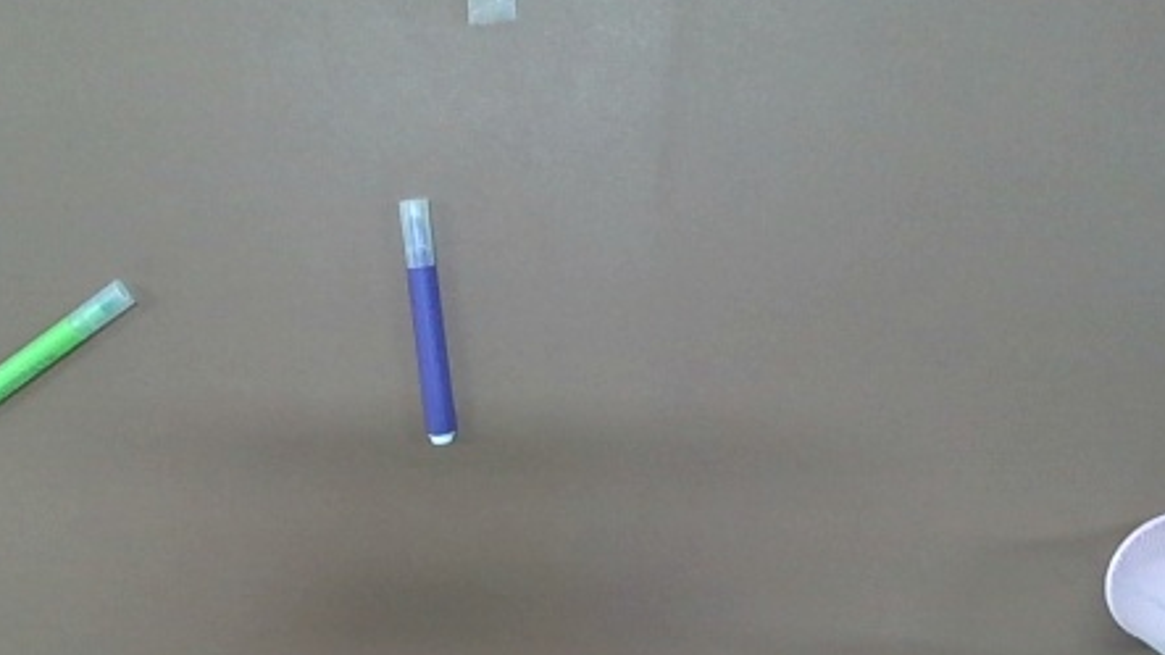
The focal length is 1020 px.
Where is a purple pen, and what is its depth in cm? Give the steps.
Location: (414, 211)
Opposite edges: (412, 200), (443, 442)
Span in the image = √((443 − 412)² + (442 − 200)²) = 244 px
True span ≈ 12.9 cm
Depth = focal length × true span / span in the image = 1020 × 12.9 / 244 = 53.9 cm
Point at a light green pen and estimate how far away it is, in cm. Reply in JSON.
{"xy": [109, 303], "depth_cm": 55.0}
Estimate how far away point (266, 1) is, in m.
0.510
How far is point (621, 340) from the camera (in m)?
0.549
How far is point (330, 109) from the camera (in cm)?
52.3
